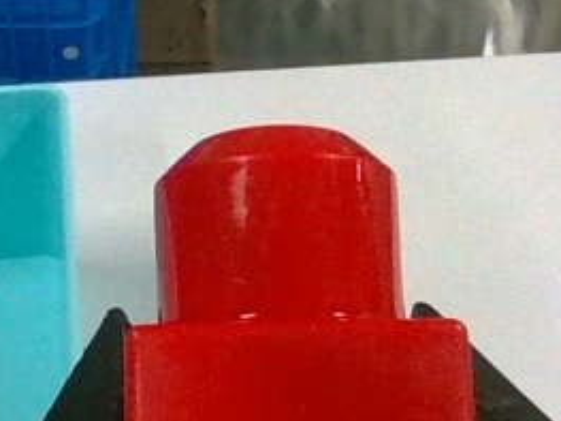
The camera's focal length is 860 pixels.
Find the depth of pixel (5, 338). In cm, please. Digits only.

39.2

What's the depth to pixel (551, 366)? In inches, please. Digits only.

17.0

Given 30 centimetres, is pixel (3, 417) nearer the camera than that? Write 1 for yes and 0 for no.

0

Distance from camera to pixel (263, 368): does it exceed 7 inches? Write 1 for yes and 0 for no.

0

